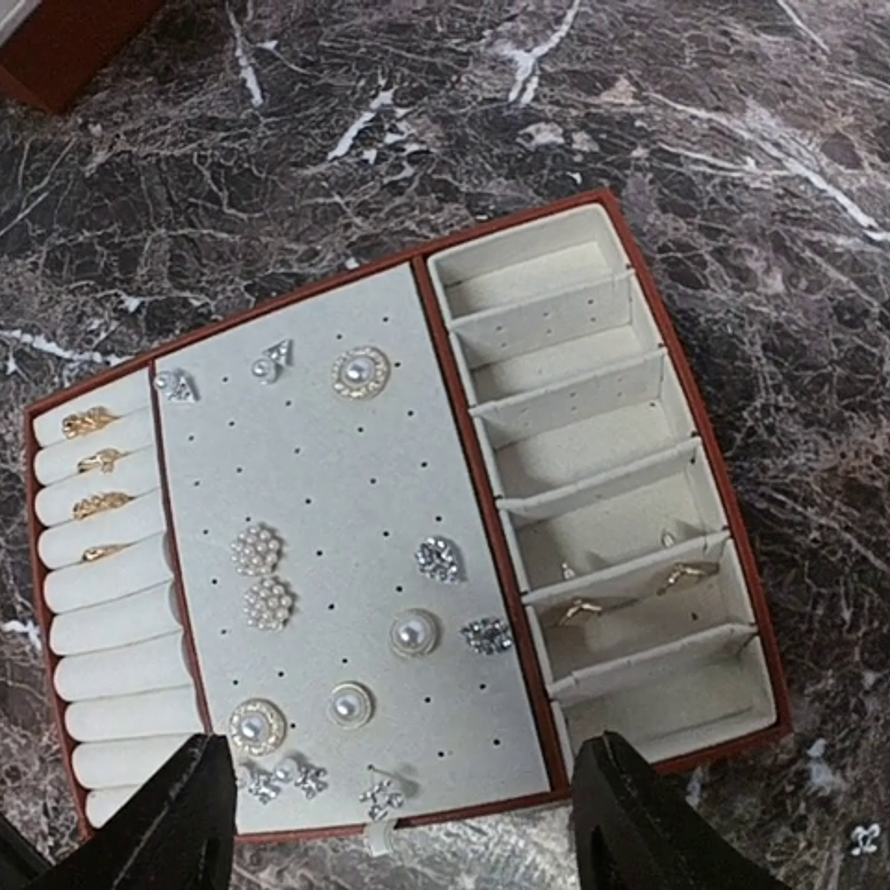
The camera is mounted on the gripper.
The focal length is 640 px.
Question: If the stud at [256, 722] is the target, which direction of camera turn would correct the aim, left or right?
Answer: left

Question: Imagine arms parked at each side of the frame. Which arm, right or left, would need to stretch more to reach the stud?
Answer: right

